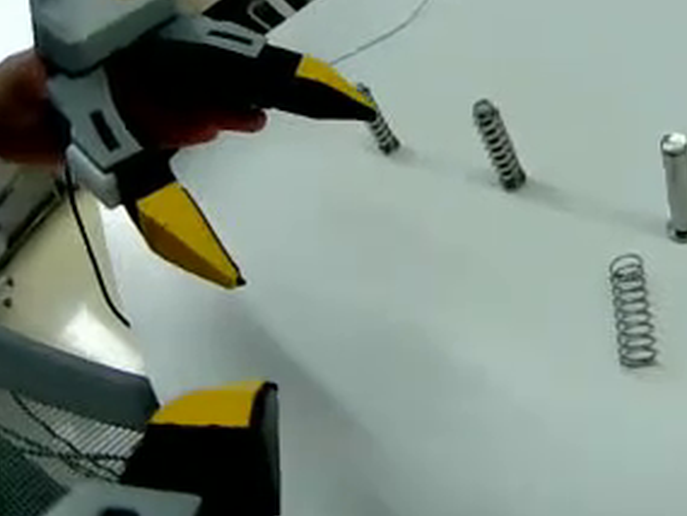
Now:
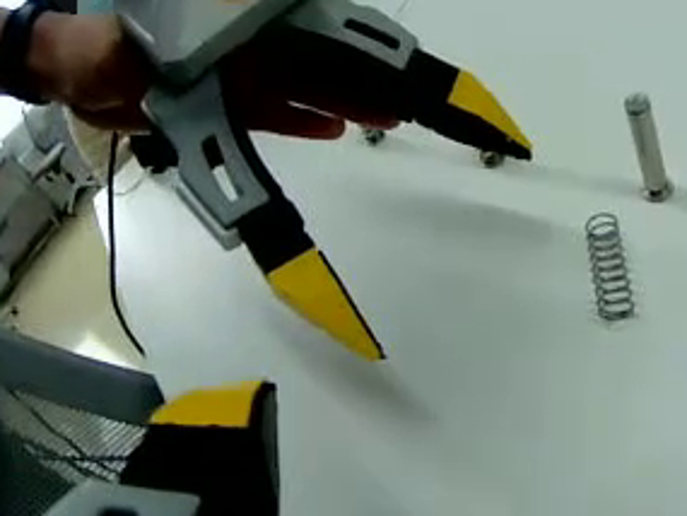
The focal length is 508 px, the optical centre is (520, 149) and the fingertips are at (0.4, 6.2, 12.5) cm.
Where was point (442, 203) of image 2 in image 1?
[460, 223]
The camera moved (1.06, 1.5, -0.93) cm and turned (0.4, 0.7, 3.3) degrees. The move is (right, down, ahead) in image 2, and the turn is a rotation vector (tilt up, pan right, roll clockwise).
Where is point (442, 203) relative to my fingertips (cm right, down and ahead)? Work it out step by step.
In image 1: (460, 223)
Lens distortion: small
Without the rotation = (460, 223) rotated by (-0.4, -0.7, -3.3) degrees = (458, 230)
Disparity in y = 230 - 203 = 27 px
Pixels from centre = 230 - 149 = 81 px
Depth = (focal length * move down - pixels from centre * move ahead) / disparity = (508 * 1.5 - 81 * (-0.93)) / 27 = (762 - (-75.33)) / 27 = 837.33 / 27 = 31.0 cm
Right of the camera = (x - centre x) * depth / focal length = (442 - 520) * 31.0 / 508 = -4.8 cm
Down from the camera = (y - centre y) * depth / focal length = (203 - 149) * 31.0 / 508 = 3.3 cm
Offset = (right, down, depth) - fingertips = (-4.8, 3.3, 31.0) - (0.4, 6.2, 12.5) = (-5.2, -2.9, 18.5) cm
If I closed now, would that point be between the fingertips? no
